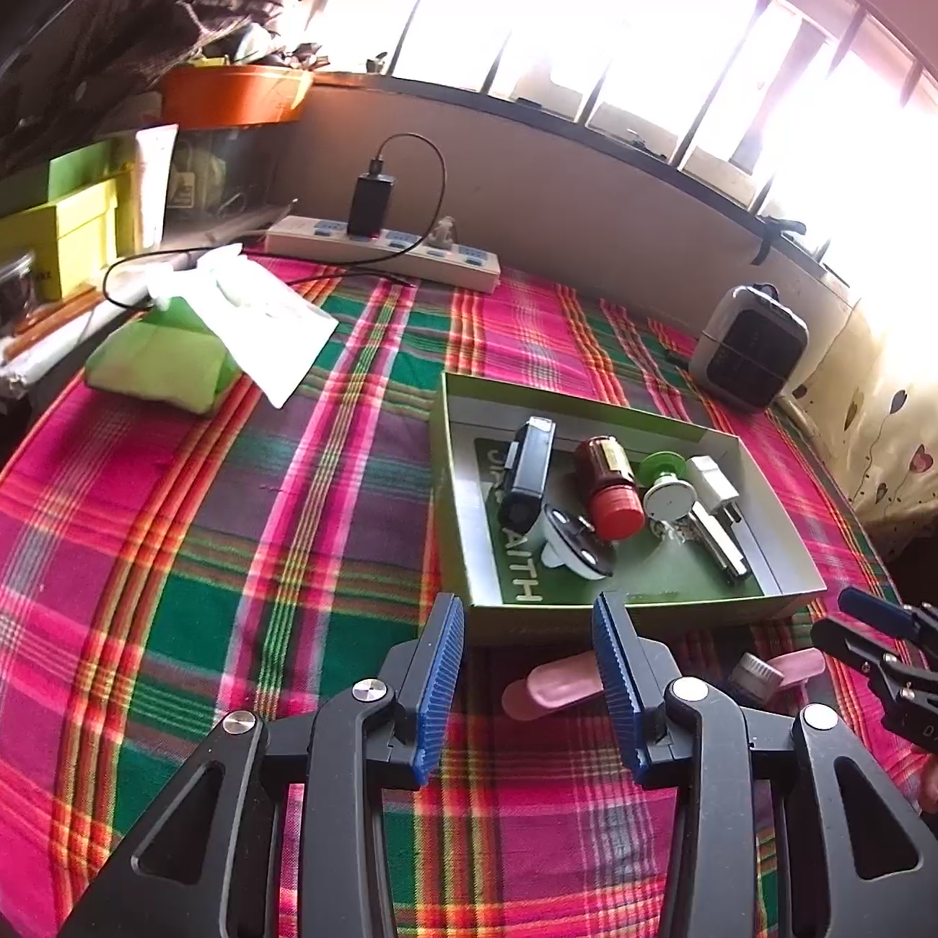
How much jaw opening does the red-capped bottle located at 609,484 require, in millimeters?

29 mm, roughly.

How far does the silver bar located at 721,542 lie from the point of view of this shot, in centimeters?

26.8 cm.

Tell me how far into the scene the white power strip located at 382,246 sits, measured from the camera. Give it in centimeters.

I'd say 38.4 cm.

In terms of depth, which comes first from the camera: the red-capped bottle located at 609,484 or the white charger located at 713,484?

Going with the red-capped bottle.

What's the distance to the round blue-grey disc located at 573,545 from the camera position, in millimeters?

200 mm, roughly.

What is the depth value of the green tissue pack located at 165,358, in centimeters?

16.7 cm or so.

